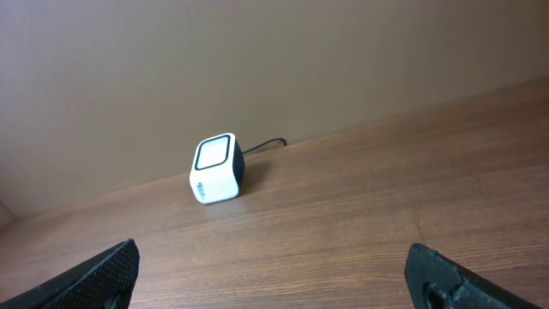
Input: depth of the scanner at x=217, y=168
In cm, please. Leave out the unit.
Output: 50.7
Input: Estimate depth: the surface at x=339, y=227. In cm, please. Leave out the unit.
Output: 35.9
Input: What's the depth of the surface at x=346, y=196 in this frame in cm? Leave out the unit.
Output: 40.8
